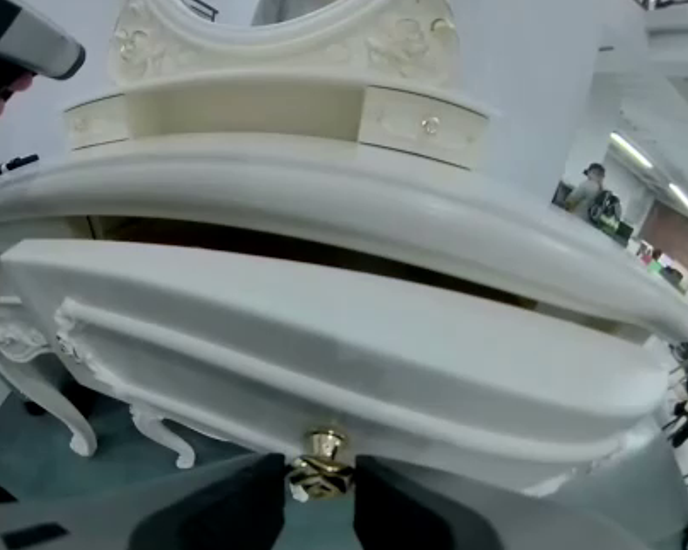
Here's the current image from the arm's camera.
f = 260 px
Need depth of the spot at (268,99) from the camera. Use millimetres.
Roughly 379 mm.
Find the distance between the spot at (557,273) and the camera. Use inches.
Looks like 3.5 in.
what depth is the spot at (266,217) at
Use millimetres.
About 97 mm.
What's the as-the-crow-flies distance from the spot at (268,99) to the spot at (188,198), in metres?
Close to 0.382 m.
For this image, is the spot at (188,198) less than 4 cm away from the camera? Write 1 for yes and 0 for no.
0
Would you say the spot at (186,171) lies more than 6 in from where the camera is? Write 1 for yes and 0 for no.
0
